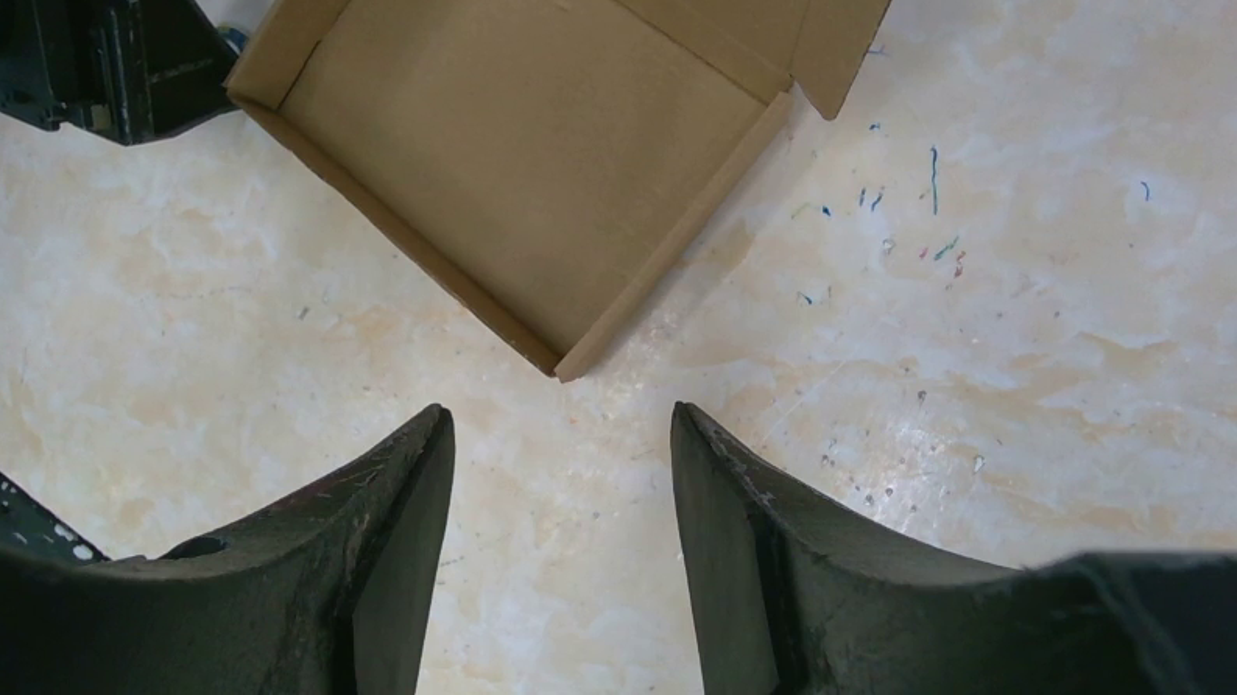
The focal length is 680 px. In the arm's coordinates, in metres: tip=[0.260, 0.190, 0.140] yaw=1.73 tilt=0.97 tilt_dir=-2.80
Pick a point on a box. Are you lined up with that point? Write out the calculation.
Box: pixel (527, 94)
Spot straight below the gripper: (650, 401)
Gap right in the image ≈ -0.051 m
Gap up in the image ≈ 0.130 m
Image right, in the arm's axes = (cos(yaw), sin(yaw)) = (cos(1.73), sin(1.73)) = (-0.159, 0.987)
Image up, in the arm's axes = (-sin(yaw), cos(yaw)) = (-0.987, -0.159)
Move = gap right * image right + gap up * image up = -0.051 * (-0.159, 0.987) + 0.130 * (-0.987, -0.159) = (-0.120, -0.071) m
New position = tip + move = (0.260, 0.190) + (-0.120, -0.071) = (0.140, 0.119) m
Length of the move = sqrt((-0.120)^2 + (-0.071)^2) = 0.139 m
Lined up (within 0.02 m)? 0.139 >= 0.02, so no
